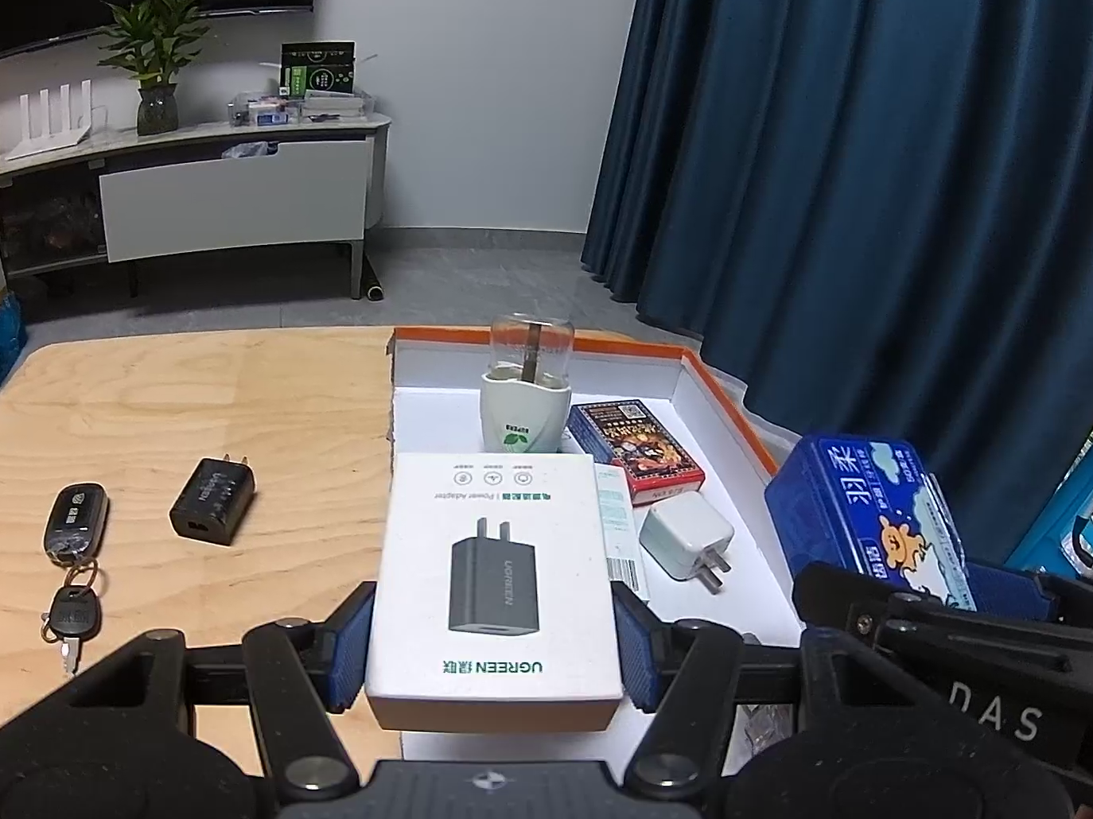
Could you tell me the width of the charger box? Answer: About 5.5 cm
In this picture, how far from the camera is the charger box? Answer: About 13.7 cm
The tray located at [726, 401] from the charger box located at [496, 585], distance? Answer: About 30.6 cm
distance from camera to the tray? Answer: About 38.9 cm
